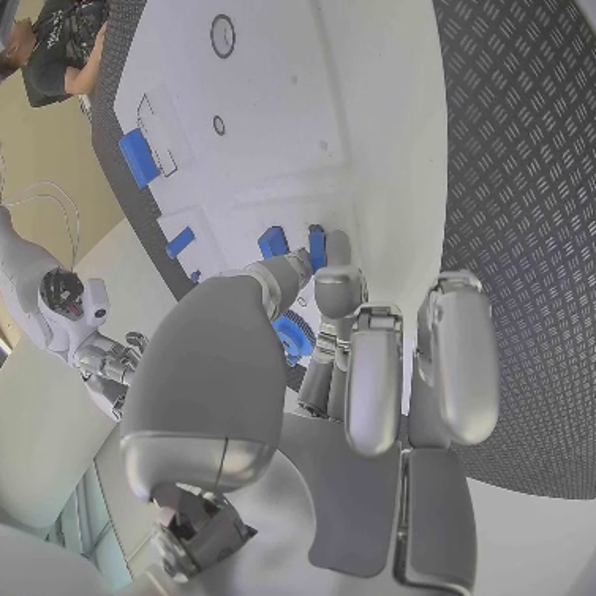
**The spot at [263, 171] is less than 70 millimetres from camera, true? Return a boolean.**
False

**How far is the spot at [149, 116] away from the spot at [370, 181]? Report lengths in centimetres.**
21.0 centimetres.

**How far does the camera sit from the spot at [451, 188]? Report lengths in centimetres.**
8.6 centimetres.

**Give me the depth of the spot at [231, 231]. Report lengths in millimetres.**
197 millimetres.

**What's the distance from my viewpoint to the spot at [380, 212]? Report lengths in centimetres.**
10.9 centimetres.

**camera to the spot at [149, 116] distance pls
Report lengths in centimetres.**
15.0 centimetres.

